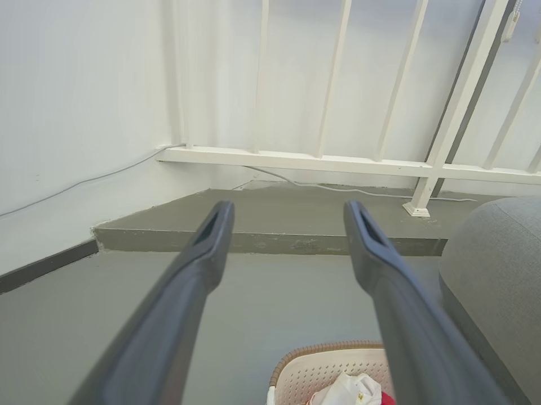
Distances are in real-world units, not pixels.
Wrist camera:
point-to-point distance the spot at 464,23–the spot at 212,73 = 80.0 centimetres
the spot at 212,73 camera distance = 79.4 centimetres
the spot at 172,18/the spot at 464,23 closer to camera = the spot at 172,18
